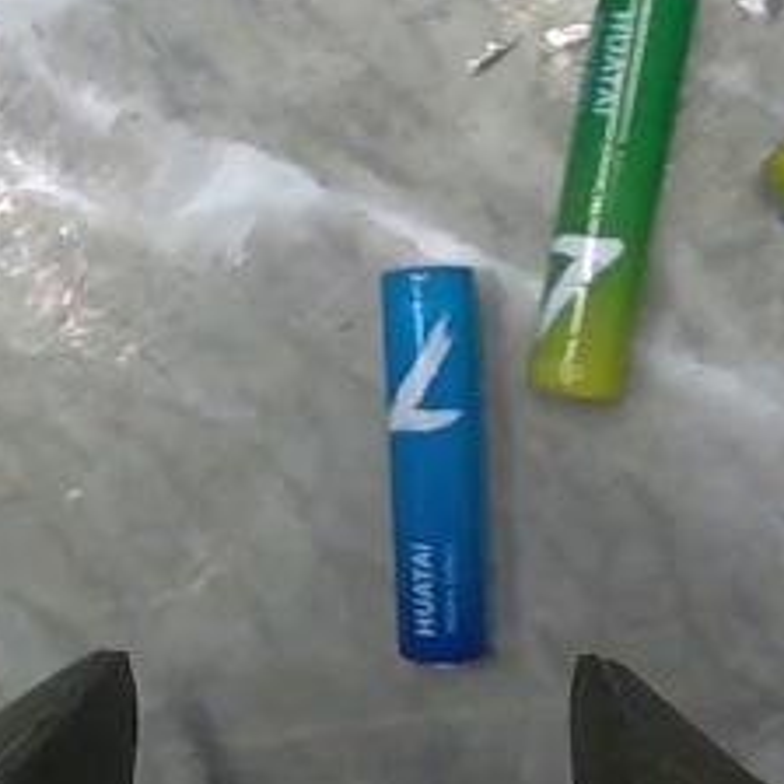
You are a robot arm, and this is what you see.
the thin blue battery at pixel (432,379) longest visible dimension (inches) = 1.7
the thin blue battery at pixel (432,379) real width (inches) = 0.4
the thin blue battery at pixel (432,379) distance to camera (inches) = 5.7
